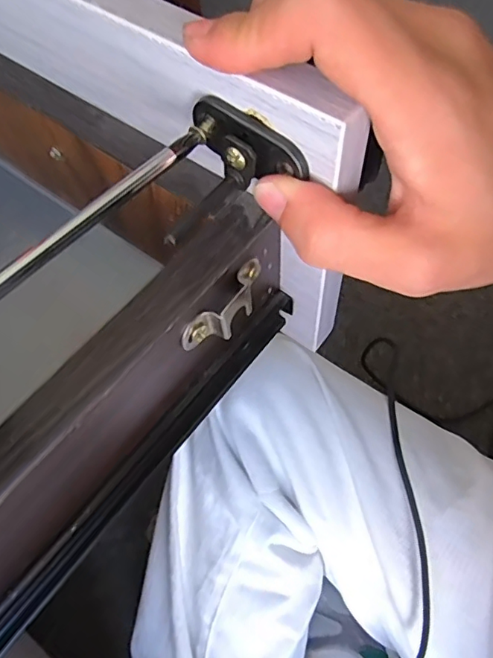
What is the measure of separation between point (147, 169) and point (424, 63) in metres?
0.081

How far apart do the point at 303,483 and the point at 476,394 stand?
35.5cm

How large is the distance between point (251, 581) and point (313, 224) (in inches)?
13.25

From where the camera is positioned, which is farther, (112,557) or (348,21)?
(112,557)

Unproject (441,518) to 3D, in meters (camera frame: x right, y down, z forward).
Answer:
(0.146, 0.141, 0.385)

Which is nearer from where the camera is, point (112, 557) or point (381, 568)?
point (381, 568)

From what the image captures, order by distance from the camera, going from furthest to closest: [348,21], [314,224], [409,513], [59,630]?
[59,630], [409,513], [314,224], [348,21]

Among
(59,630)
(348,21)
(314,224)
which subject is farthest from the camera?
(59,630)

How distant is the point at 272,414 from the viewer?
386 mm

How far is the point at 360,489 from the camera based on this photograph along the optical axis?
1.257ft

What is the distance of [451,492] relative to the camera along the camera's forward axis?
390 mm

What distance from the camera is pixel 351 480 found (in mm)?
383

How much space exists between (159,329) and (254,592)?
12.49 inches

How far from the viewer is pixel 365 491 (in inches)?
15.07

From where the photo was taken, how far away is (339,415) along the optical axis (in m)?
0.391

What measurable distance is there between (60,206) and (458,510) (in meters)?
0.341

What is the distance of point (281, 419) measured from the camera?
0.386 meters

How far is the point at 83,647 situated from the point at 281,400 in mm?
358

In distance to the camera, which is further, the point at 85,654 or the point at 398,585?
the point at 85,654

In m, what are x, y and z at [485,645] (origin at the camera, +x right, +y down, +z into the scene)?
(0.174, 0.229, 0.373)

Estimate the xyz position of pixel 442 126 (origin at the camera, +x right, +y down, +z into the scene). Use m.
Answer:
(0.051, -0.052, 0.133)

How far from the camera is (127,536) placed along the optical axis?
579mm

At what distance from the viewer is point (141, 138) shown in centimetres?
20.2
